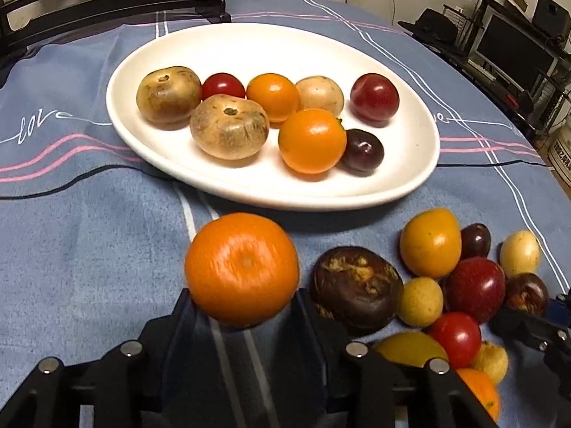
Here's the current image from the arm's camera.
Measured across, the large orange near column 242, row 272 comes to four centimetres.
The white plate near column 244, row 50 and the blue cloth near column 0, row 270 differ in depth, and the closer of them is the blue cloth.
